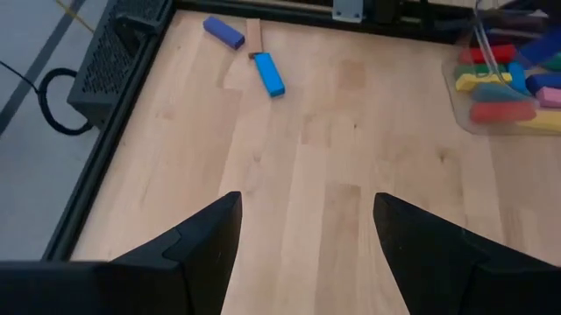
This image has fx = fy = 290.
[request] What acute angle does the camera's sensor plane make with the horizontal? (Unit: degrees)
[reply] 23
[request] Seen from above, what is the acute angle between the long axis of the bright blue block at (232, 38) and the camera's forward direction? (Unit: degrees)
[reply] 53
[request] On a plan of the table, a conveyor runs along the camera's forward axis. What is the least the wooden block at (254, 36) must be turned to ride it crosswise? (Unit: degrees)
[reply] 84
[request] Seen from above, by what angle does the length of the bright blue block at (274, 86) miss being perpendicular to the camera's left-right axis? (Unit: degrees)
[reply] 23
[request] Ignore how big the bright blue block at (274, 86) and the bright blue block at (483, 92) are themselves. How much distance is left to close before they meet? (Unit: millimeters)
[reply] 294
